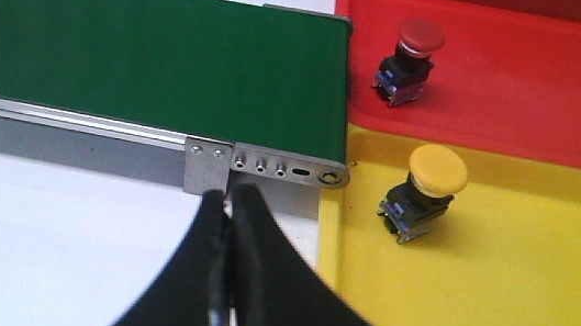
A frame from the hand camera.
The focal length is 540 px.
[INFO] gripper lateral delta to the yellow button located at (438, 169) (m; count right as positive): 0.134
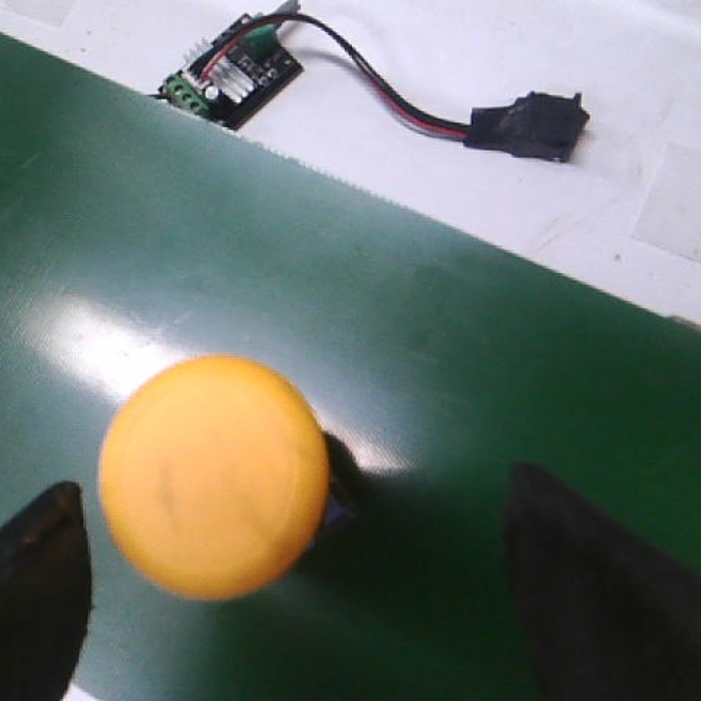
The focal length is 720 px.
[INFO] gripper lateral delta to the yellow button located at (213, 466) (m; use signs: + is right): -0.015
